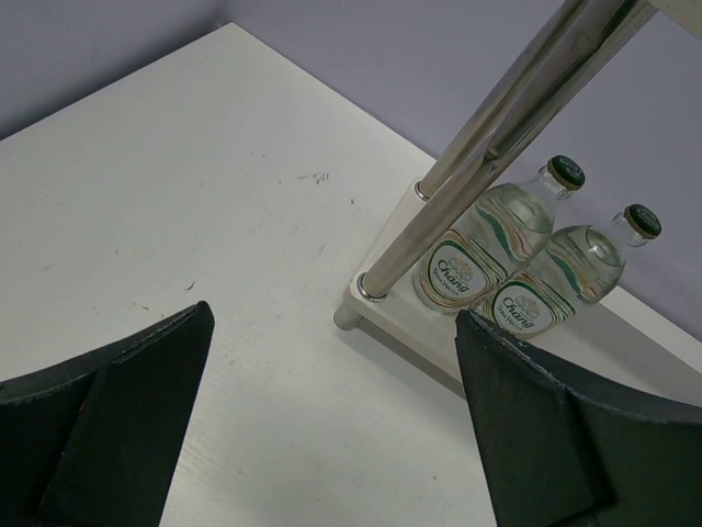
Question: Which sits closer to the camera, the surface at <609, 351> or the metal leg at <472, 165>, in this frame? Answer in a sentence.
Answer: The metal leg at <472, 165> sits closer.

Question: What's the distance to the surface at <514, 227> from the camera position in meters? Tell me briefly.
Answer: Around 0.317 metres.

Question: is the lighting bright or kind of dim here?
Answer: the lighting is kind of dim and muted.

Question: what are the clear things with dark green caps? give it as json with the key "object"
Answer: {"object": "glass bottles"}

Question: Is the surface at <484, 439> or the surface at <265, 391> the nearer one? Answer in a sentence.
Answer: I'd say the surface at <484, 439>.

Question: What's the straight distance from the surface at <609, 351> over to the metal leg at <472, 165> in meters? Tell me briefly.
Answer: Just about 0.335 metres.

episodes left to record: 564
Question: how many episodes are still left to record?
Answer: there are 564 episodes left to record.

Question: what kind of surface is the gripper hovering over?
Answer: it's over a plain white surface with some small dark marks and scuffs on it.

